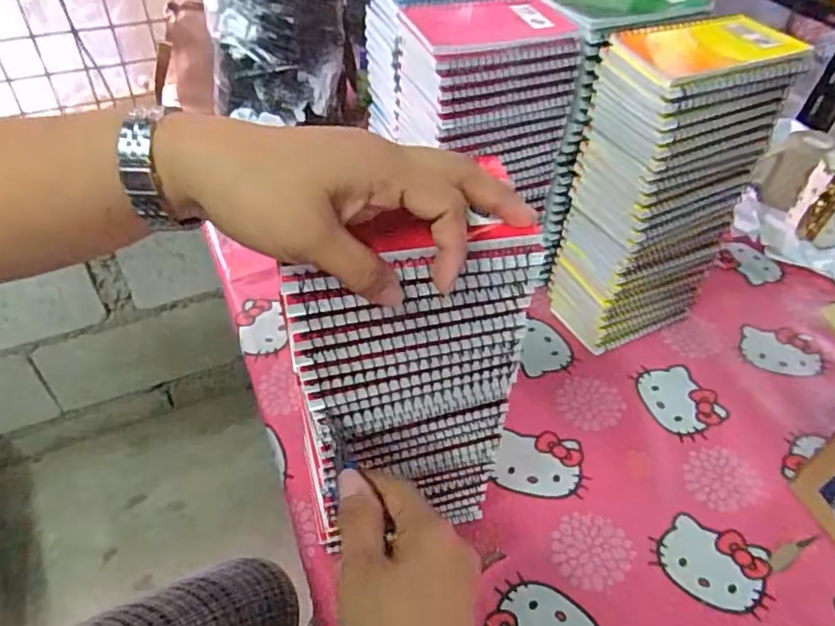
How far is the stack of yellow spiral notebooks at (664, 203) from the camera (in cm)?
58.3
